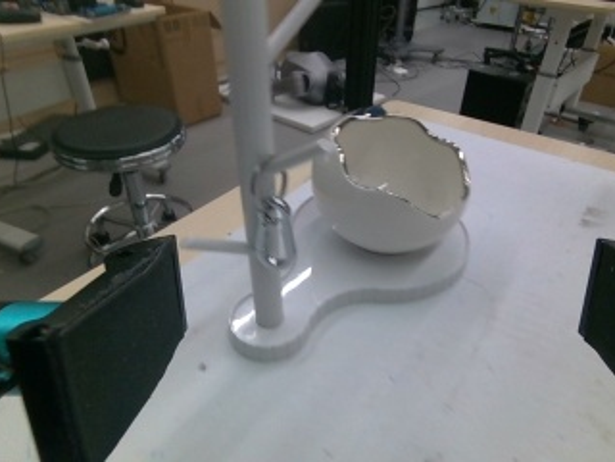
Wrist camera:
**Which has the larger depth value, point [210, 391] or point [375, 307]?
A) point [375, 307] B) point [210, 391]**
A) point [375, 307]

**Nearer to camera: point [125, 128], or point [264, 253]?
A) point [125, 128] B) point [264, 253]**
B) point [264, 253]

**What is the depth value of point [344, 397]?
A) 10 inches B) 5 inches**
A) 10 inches

**Point [562, 412] further away than point [391, 79]?
A) Yes B) No**
B) No

**Can you measure point [344, 397] to point [210, 391]?
A) 6 inches B) 2 inches C) 3 inches D) 12 inches**
C) 3 inches

**Estimate the real-world distance between point [264, 253] and point [375, 307].
A) 9 inches B) 5 inches C) 19 inches**
B) 5 inches

